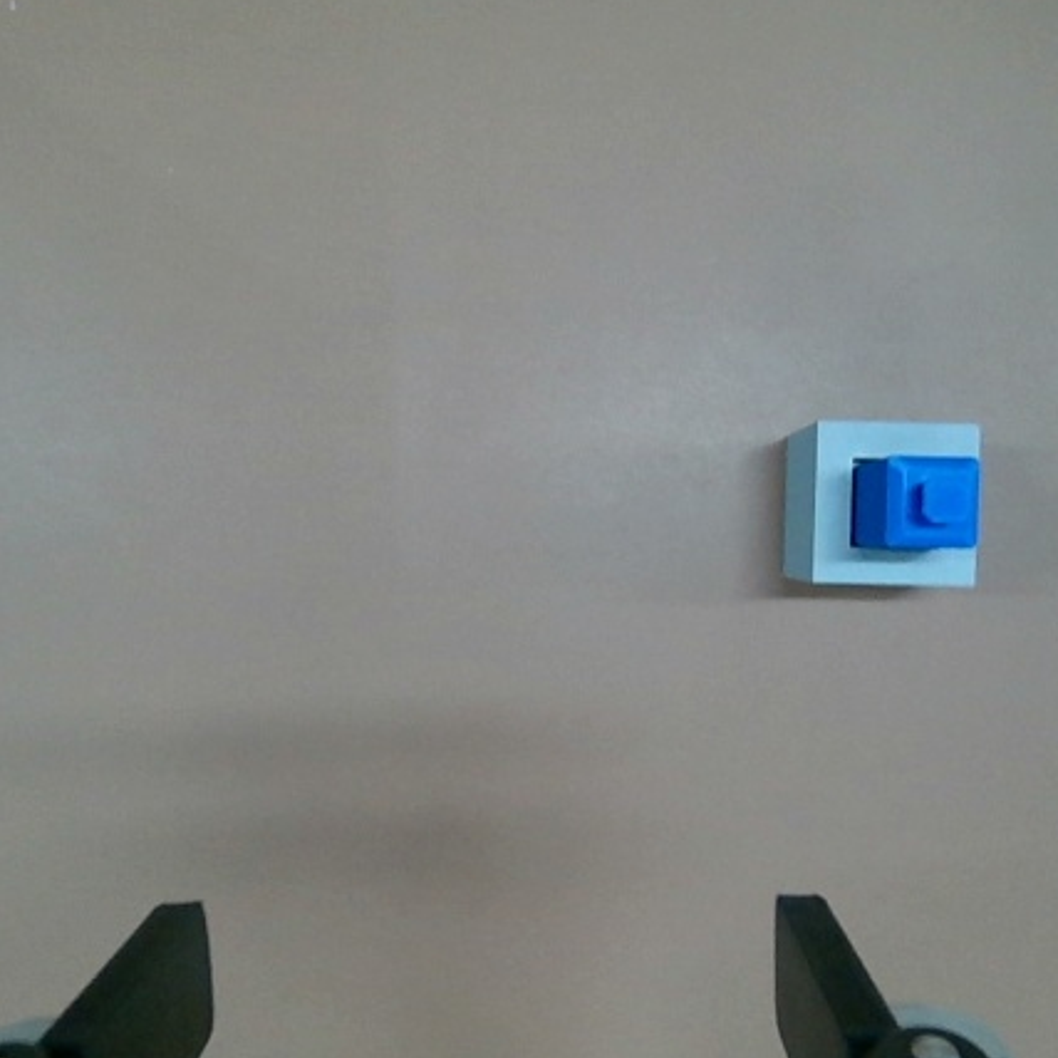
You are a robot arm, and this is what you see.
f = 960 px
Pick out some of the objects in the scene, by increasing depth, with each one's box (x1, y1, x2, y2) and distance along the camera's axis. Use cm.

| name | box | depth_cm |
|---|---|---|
| blue block | [850, 456, 979, 550] | 47.0 |
| light blue block | [783, 421, 981, 587] | 53.1 |

